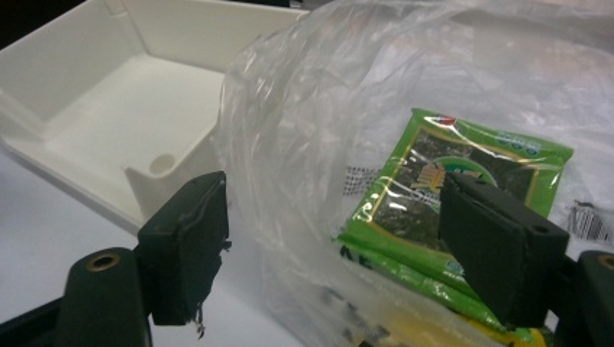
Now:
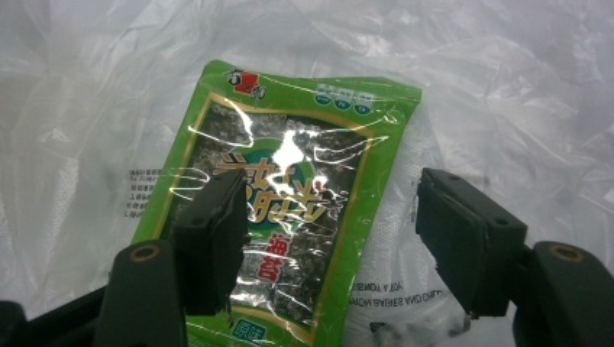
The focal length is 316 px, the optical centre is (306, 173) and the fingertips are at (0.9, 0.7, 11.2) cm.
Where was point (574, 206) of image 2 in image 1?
out of view
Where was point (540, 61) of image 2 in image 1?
out of view
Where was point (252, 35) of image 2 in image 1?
[433, 98]
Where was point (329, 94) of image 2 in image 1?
[507, 139]
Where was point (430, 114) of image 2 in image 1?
[578, 167]
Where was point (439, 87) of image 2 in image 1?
[586, 150]
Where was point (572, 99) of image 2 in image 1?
out of view
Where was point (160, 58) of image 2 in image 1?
[369, 102]
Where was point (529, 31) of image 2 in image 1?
out of view
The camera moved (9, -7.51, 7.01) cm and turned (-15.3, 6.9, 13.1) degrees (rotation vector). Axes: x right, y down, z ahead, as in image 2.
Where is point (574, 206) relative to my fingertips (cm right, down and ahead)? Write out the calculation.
In image 1: out of view, so can't triangulate
Estimated depth ≈ 12.5 cm
Right of the camera = (x - centre x) · depth / focal length = (574 - 306) · 12.5 / 316 = 10.6 cm
Down from the camera = (y - centre y) · depth / focal length = (206 - 173) · 12.5 / 316 = 1.3 cm
Offset = (right, down, depth) - fingertips = (10.6, 1.3, 12.5) - (0.9, 0.7, 11.2) = (9.7, 0.6, 1.3) cm
Between the fingers? no
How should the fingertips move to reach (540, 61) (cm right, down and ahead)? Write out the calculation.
In image 1: out of view, so can't triangulate
Estimated depth ≈ 13.6 cm
Right of the camera ≈ 10.2 cm
Down from the camera ≈ -4.9 cm
Offset = (right, down, depth) - fingertips = (10.2, -4.9, 13.6) - (0.9, 0.7, 11.2) = (9.3, -5.6, 2.4) cm
Between the fingers? no
